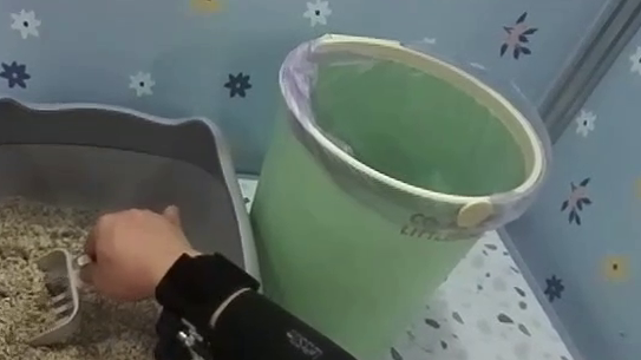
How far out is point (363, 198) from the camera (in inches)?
21.68

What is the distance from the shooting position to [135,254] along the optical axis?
0.503m

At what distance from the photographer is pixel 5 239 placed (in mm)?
652

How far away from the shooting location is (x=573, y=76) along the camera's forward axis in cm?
98.3

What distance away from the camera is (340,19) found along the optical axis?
0.849 metres

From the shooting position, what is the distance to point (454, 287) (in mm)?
888

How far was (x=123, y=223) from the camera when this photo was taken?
1.749 feet

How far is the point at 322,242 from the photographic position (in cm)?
59.6
